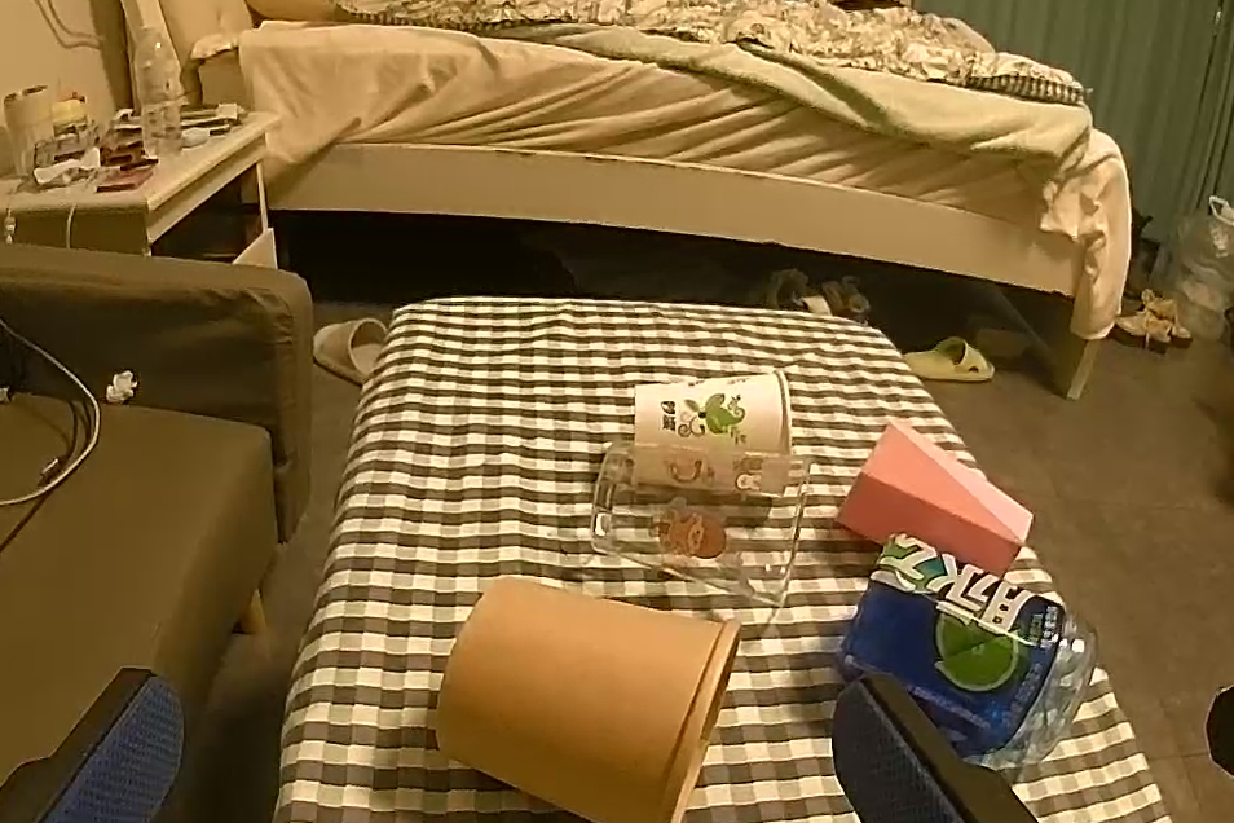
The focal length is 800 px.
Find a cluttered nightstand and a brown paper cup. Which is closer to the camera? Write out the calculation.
Cluttered nightstand: pixel (199, 199), depth ~ 115.0 cm
Brown paper cup: pixel (587, 702), depth ~ 24.3 cm
Compare the depths: 24.3 < 115.0
Closer: brown paper cup
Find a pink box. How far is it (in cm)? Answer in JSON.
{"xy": [911, 485], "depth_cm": 36.6}
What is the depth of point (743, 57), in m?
1.300
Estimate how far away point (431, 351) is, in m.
0.545
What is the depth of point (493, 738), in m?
0.256
